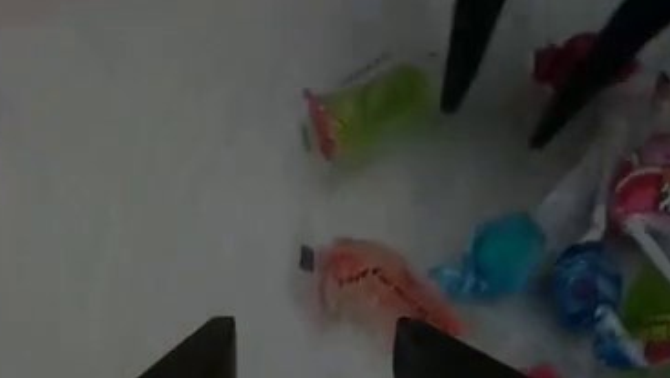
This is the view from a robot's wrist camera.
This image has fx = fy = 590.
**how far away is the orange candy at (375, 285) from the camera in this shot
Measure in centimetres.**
18.5 cm.

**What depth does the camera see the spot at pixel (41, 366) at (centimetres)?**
16.8 cm.

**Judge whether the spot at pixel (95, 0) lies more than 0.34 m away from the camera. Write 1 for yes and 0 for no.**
0

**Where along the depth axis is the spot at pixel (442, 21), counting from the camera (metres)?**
0.245 m.

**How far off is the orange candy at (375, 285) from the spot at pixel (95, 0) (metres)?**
0.171 m.

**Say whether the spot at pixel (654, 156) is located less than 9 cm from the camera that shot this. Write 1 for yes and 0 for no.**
0

